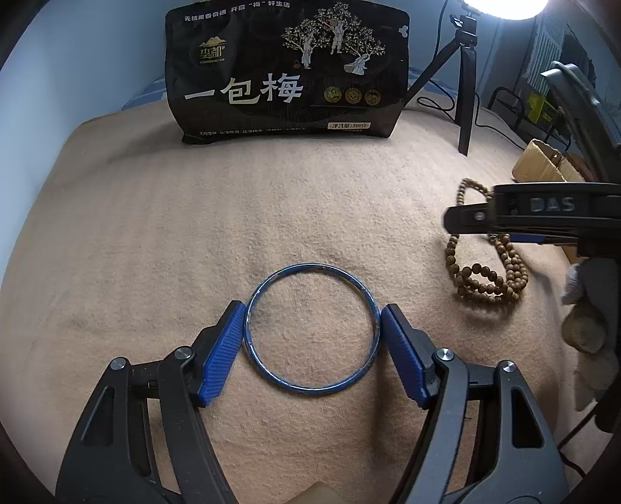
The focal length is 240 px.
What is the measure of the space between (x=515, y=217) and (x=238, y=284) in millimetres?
146

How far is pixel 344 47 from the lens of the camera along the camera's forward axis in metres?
0.164

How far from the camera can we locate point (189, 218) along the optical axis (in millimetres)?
149

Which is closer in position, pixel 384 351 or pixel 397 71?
pixel 384 351

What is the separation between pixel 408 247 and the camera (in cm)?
14.8

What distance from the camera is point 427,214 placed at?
0.168 m

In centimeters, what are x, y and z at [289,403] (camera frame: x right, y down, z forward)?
(-1.0, 7.2, 9.1)

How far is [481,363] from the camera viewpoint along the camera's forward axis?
3.97 inches

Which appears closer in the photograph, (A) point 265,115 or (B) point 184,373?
(B) point 184,373

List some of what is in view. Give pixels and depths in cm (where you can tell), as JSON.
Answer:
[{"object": "blue bangle", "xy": [312, 328]}, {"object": "tripod", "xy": [465, 85], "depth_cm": 21.0}, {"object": "black snack bag", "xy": [285, 72], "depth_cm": 17.5}]

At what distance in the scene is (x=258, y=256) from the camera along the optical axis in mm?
135

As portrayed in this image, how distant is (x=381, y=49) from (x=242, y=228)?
8.24 inches

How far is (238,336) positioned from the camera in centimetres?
10.3

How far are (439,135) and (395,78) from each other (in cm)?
12.7

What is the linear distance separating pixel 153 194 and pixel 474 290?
0.245 metres

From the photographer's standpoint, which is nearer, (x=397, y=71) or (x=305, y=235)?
(x=305, y=235)

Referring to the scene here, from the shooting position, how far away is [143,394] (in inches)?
2.26

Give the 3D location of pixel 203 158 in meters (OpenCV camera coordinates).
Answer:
(-0.097, -0.078, 0.191)
